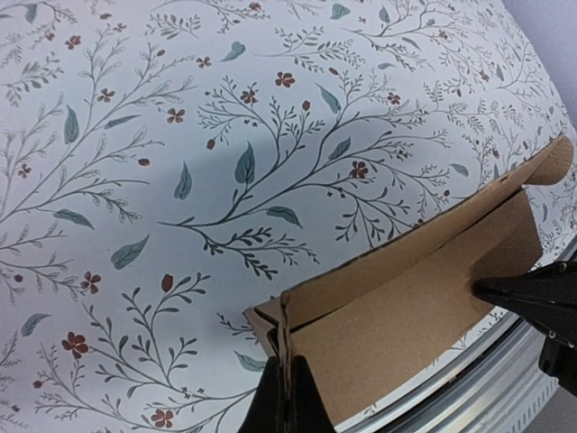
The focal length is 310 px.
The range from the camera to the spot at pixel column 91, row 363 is 0.161 meters.
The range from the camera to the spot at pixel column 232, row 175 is 0.211 meters.
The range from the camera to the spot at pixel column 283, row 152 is 0.224 meters.
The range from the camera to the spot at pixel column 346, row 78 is 0.254 meters.
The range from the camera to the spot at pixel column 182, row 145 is 0.207 meters.
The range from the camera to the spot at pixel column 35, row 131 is 0.181 meters.
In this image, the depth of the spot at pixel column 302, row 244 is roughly 0.213 meters.
